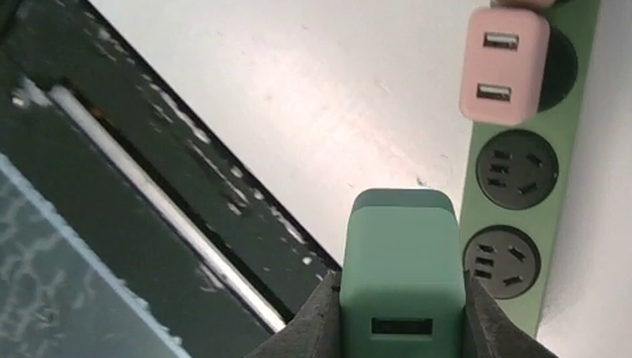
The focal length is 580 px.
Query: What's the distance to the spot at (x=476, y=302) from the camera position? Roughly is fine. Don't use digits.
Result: eleven centimetres
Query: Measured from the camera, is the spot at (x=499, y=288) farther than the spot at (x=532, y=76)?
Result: yes
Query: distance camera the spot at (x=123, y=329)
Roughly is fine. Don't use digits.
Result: forty centimetres
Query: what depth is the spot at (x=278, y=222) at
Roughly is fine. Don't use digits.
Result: thirty-four centimetres
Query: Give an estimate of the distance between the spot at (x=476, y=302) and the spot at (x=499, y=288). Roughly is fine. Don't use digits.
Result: sixteen centimetres
